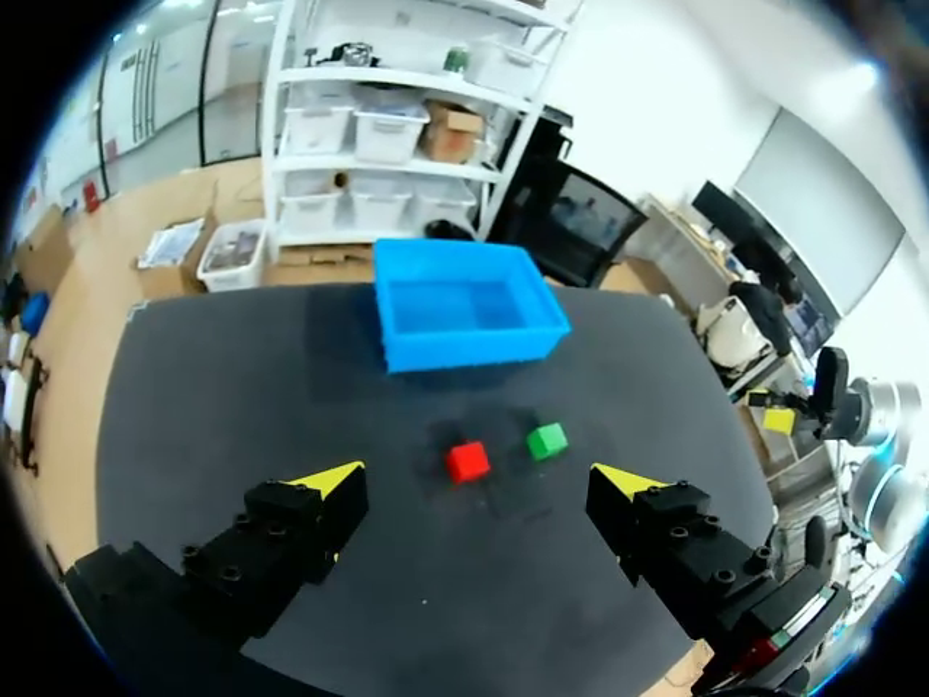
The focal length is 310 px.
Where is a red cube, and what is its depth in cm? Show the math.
Position in the image: (465, 459)
Edges: (462, 444), (472, 481)
Apparent size = √((472 - 462)² + (481 - 444)²) = 38 px
Real size ≈ 3.7 cm
Depth = focal length · real size / apparent size = 310 · 3.7 / 38 = 30.2 cm
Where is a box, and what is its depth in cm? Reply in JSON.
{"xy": [472, 350], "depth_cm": 34.8}
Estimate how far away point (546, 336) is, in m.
0.369
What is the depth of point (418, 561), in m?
0.231
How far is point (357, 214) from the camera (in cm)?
127.0
